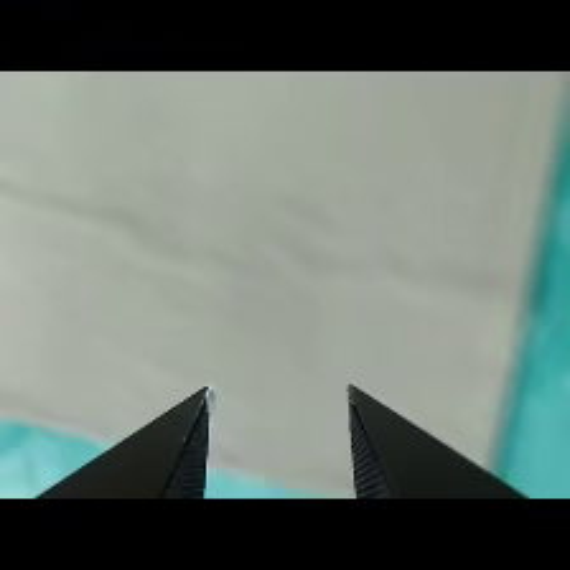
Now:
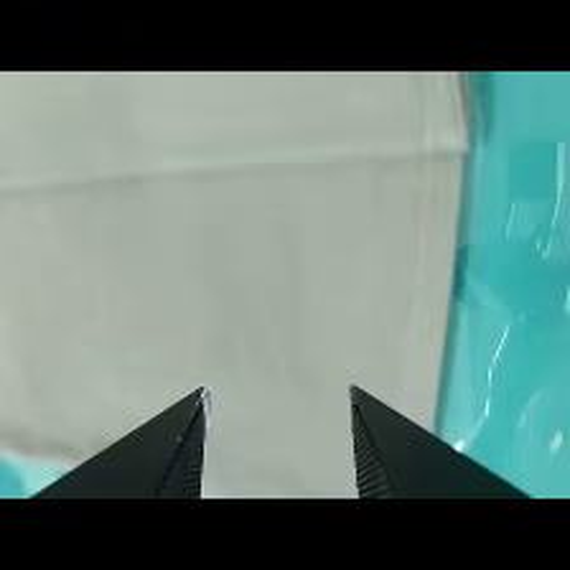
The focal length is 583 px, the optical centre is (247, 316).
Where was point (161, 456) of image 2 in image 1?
on the gripper
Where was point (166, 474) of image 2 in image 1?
on the gripper
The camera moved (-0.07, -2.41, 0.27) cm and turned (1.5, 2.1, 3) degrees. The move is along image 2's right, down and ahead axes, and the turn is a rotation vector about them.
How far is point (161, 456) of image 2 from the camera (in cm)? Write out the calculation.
Same point in image 1: it moves with the camera, so can't triangulate
Depth by eye ≈ 12.3 cm
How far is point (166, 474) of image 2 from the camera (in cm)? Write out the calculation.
Same point in image 1: it moves with the camera, so can't triangulate
Depth by eye ≈ 12.5 cm
